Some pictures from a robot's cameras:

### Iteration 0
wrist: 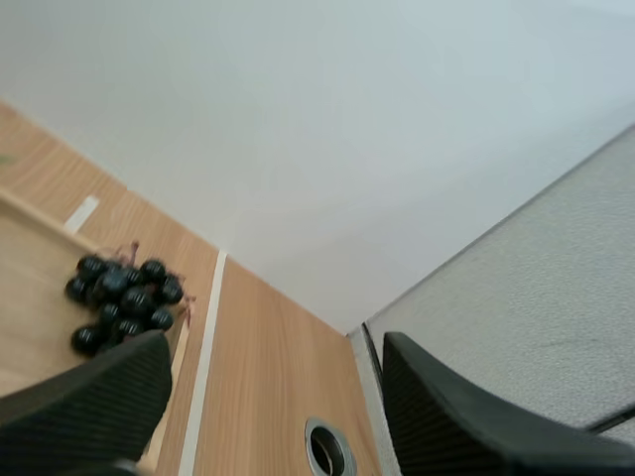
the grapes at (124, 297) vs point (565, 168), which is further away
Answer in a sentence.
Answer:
Depth comparison of the grapes at (124, 297) and point (565, 168): the farther is point (565, 168).
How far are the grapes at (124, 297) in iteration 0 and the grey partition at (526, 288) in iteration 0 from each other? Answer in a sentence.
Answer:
Taking depth into account, the grapes at (124, 297) in iteration 0 and the grey partition at (526, 288) in iteration 0 are 44.2 cm apart.
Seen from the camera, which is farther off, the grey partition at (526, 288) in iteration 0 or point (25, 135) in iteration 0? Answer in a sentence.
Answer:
When the grey partition at (526, 288) in iteration 0 and point (25, 135) in iteration 0 are compared by camera distance, the farther is the grey partition at (526, 288) in iteration 0.

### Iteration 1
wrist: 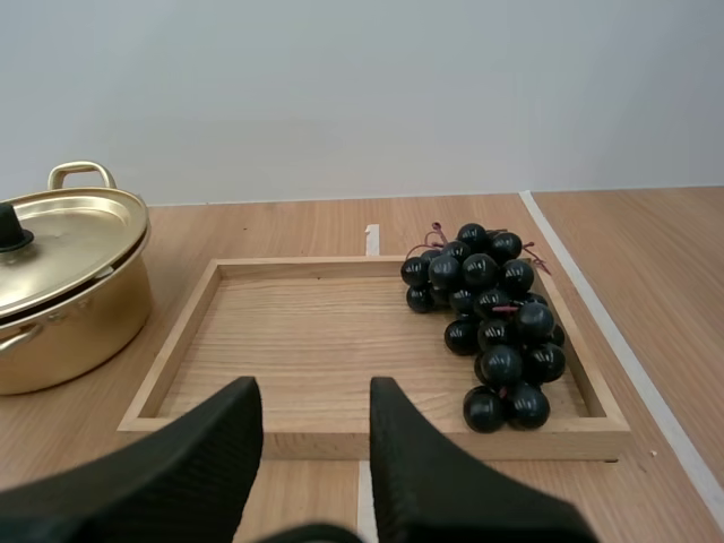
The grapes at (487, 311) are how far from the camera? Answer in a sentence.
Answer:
The image puts the grapes at (487, 311) at a depth of 25.3 cm.
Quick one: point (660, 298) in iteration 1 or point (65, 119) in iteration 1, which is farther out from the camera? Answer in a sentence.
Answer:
Of point (65, 119) in iteration 1 and point (660, 298) in iteration 1, the more distant from the viewpoint is point (65, 119) in iteration 1.
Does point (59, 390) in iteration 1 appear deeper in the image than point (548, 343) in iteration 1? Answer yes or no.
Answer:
yes
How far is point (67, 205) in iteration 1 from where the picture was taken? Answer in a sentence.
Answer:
Point (67, 205) in iteration 1 appears at a camera distance of 34.4 cm.
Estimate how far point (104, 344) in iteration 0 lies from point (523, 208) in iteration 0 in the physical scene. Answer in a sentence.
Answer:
Going straight from point (523, 208) in iteration 0 to point (104, 344) in iteration 0 covers 52.5 cm.
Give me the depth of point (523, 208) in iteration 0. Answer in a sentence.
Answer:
The camera depth at point (523, 208) in iteration 0 is 53.5 cm.
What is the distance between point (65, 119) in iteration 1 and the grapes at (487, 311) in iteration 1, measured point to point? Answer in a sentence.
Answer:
The distance from point (65, 119) in iteration 1 to the grapes at (487, 311) in iteration 1 is 46.4 cm.
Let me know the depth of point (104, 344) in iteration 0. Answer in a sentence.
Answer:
Point (104, 344) in iteration 0 is at a depth of 27.3 cm.
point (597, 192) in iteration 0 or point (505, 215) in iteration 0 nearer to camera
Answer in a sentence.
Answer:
Of the two, point (597, 192) in iteration 0 and point (505, 215) in iteration 0, the one nearest the camera is point (597, 192) in iteration 0.
